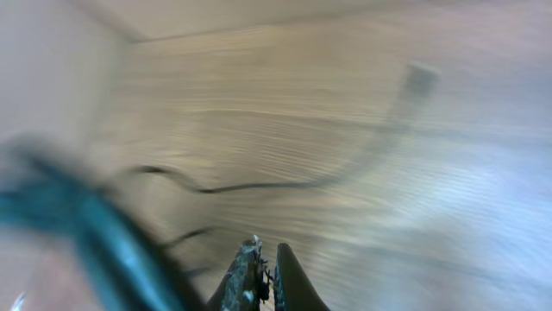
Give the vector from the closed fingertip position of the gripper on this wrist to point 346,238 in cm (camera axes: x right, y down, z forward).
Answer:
(7.8, 5.5, 20.4)

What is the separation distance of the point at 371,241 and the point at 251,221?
0.504 ft

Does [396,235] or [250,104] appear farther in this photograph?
[250,104]

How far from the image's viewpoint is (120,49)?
0.751m

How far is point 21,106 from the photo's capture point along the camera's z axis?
620 millimetres

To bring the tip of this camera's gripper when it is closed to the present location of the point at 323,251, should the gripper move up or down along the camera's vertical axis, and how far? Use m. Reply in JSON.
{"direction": "down", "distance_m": 0.072}

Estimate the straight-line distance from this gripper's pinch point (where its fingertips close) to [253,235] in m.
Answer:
0.275

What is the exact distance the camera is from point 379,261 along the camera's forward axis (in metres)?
0.275

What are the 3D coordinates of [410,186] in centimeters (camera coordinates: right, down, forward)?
(13.7, 3.2, 28.0)

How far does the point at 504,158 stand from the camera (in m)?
0.246

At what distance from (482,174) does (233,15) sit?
434 millimetres

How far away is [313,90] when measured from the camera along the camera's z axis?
0.376 m

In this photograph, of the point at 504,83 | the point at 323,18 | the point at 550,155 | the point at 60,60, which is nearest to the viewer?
the point at 550,155

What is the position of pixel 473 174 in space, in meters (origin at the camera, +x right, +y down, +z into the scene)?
(0.184, 0.019, 0.255)

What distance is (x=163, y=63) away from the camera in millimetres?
606

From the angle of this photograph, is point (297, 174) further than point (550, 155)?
Yes

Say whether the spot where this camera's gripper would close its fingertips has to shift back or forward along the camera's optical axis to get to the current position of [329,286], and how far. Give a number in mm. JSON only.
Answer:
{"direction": "forward", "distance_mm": 198}

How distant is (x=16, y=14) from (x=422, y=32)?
0.786 m

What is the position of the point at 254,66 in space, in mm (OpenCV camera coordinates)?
(-31, -140, 450)

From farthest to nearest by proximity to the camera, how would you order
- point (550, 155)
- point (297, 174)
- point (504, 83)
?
point (297, 174)
point (504, 83)
point (550, 155)

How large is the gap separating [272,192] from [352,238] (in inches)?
4.58

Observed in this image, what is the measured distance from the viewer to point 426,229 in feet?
0.859

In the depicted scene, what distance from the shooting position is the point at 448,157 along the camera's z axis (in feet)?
0.882

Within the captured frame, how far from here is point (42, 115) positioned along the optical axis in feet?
2.144

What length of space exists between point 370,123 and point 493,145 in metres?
0.116

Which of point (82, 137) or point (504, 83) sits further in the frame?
point (82, 137)

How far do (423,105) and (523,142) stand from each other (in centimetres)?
9.0
